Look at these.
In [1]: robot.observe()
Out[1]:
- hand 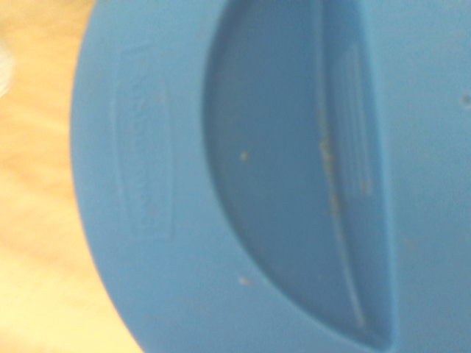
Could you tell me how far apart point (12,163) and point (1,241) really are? 0.066 metres.
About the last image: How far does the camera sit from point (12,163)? 0.377 metres.
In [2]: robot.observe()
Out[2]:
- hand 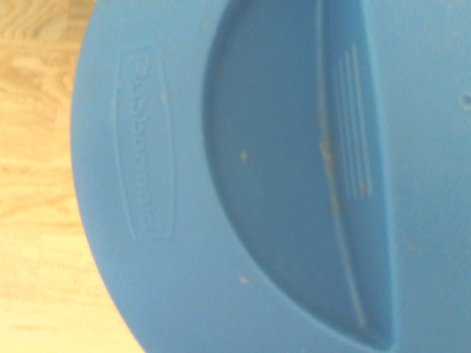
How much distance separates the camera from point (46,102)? 0.346 metres.
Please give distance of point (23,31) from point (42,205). 0.137 metres.
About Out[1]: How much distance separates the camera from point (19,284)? 0.371 metres.
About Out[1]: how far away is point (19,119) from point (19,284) 0.137 metres.
